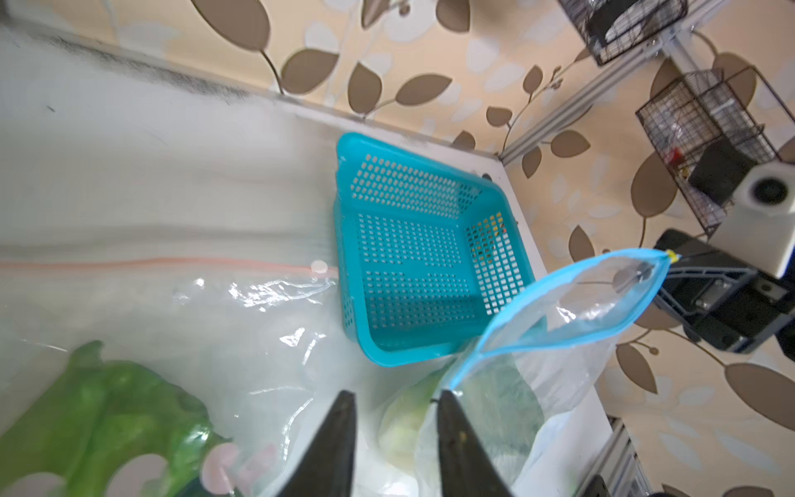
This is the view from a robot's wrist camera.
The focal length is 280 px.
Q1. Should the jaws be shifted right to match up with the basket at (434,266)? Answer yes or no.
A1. Yes

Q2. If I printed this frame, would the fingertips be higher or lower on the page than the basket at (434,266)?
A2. Lower

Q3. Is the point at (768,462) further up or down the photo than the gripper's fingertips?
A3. Down

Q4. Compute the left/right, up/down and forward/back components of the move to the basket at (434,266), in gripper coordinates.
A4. Right by 2.7 inches / down by 6.5 inches / forward by 14.4 inches

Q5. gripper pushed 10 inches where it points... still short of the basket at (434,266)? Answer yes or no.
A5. Yes

